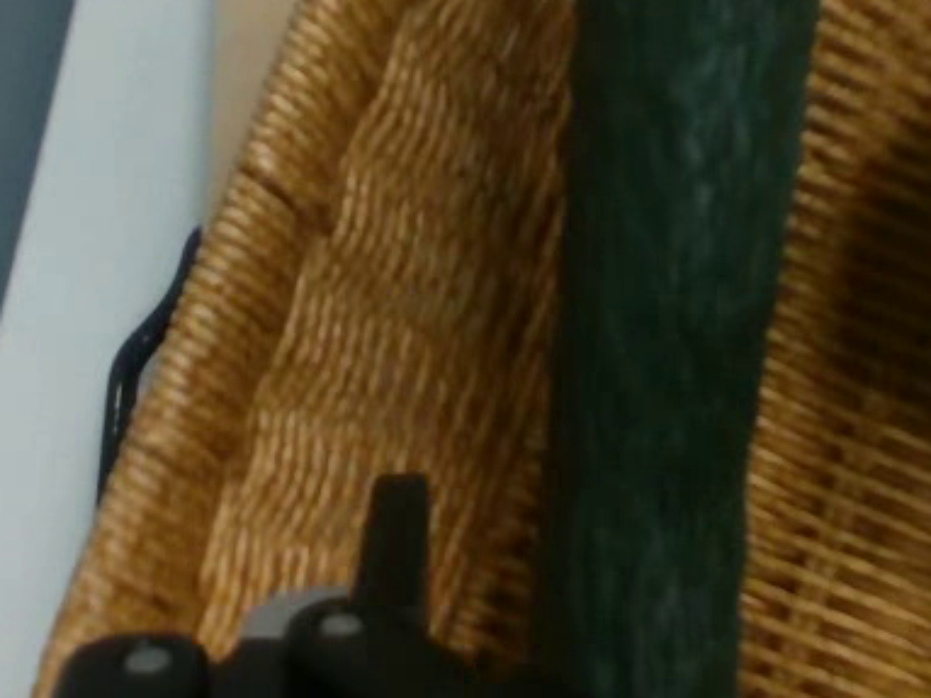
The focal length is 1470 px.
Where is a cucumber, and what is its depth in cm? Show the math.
Location: (698, 159)
Opposite edges: (569, 182), (786, 210)
Size in the image = √((786 − 569)² + (210 − 182)²) = 219 px
Real size ≈ 3.3 cm
Depth = focal length × real size / size in the image = 1470 × 3.3 / 219 = 22.2 cm
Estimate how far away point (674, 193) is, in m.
0.212
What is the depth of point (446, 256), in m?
0.271
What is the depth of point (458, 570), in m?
0.276
